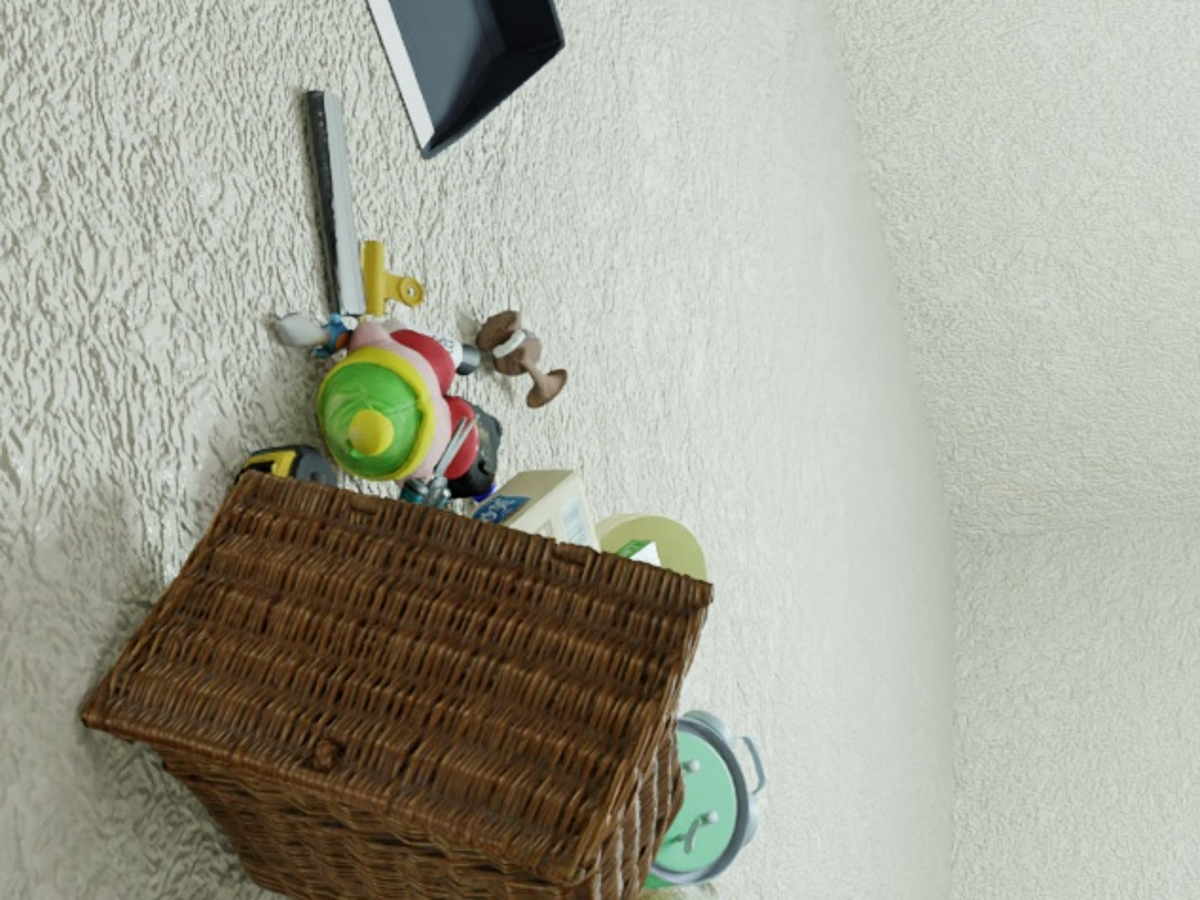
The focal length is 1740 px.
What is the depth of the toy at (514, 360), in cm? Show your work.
Edges: (488, 318), (553, 399)
Physical size parallel to the image plane ~ 7.7 cm
Size in the image = sqrt((553 - 488)**2 + (399 - 318)**2) = 104 px
Distance = focal length * physical size / size in the image = 1740 * 7.7 / 104 = 128.8 cm
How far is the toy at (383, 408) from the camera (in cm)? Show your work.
Edges: (274, 320), (493, 481)
Physical size parallel to the image plane ~ 15.8 cm
Size in the image = sqrt((493 - 274)**2 + (481 - 320)**2) = 272 px
Distance = focal length * physical size / size in the image = 1740 * 15.8 / 272 = 101.1 cm
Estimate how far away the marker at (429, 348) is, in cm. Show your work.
Edges: (391, 337), (480, 359)
Physical size parallel to the image plane ~ 6.1 cm
Size in the image = sqrt((480 - 391)**2 + (359 - 337)**2) = 92 px
Distance = focal length * physical size / size in the image = 1740 * 6.1 / 92 = 115.4 cm
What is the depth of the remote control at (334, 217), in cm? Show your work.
Edges: (324, 91), (347, 316)
Physical size parallel to the image plane ~ 13.7 cm
Size in the image = sqrt((347 - 324)**2 + (316 - 91)**2) = 226 px
Distance = focal length * physical size / size in the image = 1740 * 13.7 / 226 = 105.5 cm
